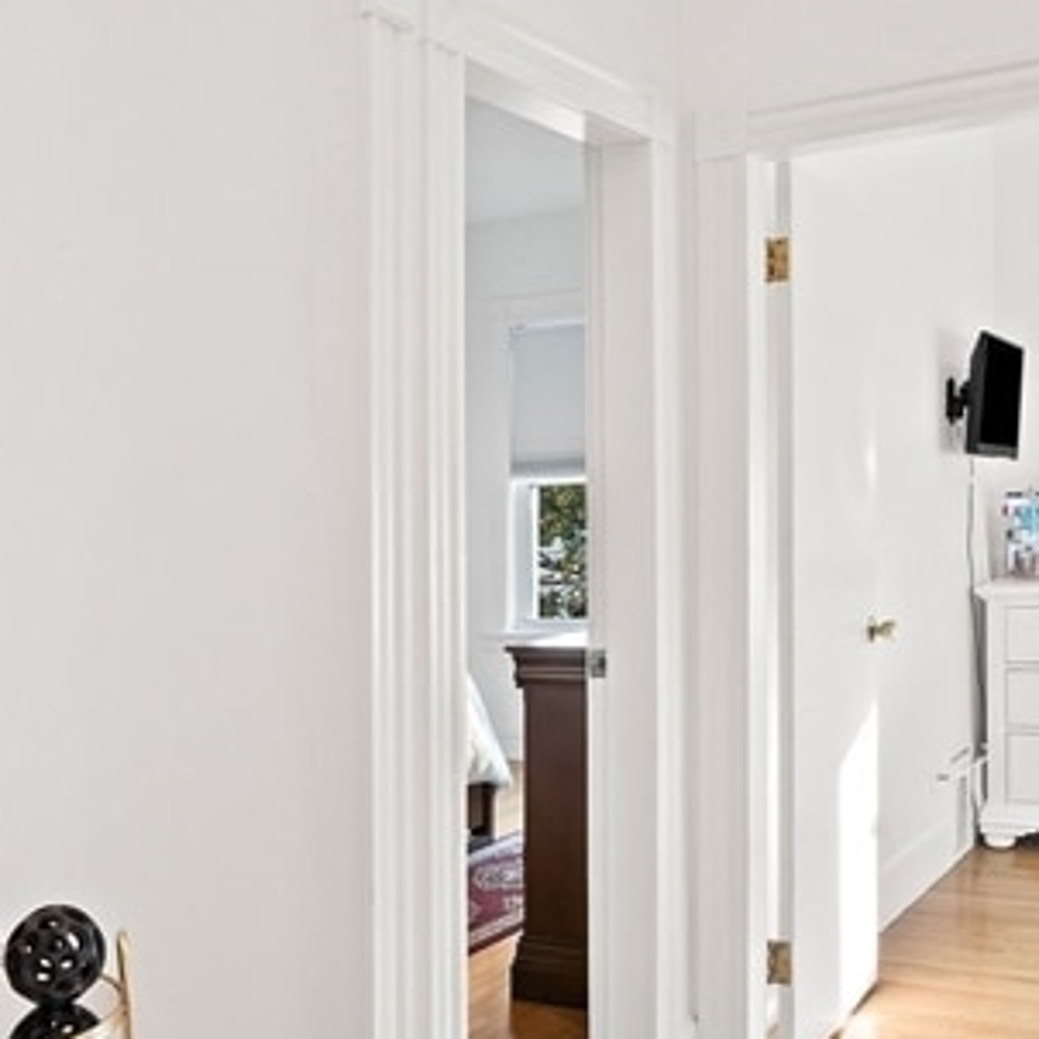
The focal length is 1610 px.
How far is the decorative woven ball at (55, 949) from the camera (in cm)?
202.9
